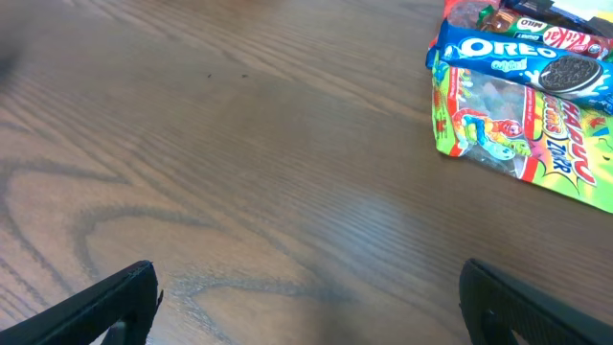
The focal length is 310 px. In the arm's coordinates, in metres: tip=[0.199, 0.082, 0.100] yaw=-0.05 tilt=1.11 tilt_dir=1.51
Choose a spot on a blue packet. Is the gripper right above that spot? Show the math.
Blue packet: pixel (571, 76)
Going straight down, the gripper lands: below the image
Offset right in the image ≈ 0.257 m
Offset up in the image ≈ 0.227 m
Image right, in the arm's axes = (cos(yaw), sin(yaw)) = (cos(-0.05), sin(-0.05)) = (0.999, -0.050)
Image up, in the arm's axes = (-sin(yaw), cos(yaw)) = (0.050, 0.999)
Move = offset right × image right + offset up × image up = 0.257 × (0.999, -0.050) + 0.227 × (0.050, 0.999) = (0.268, 0.214) m
New position = tip + move = (0.199, 0.082) + (0.268, 0.214) = (0.467, 0.296) m
Distance to move = √(0.268² + 0.214²) = 0.343 m
Lined up (within 0.02 m)? 0.343 ≥ 0.02, so no
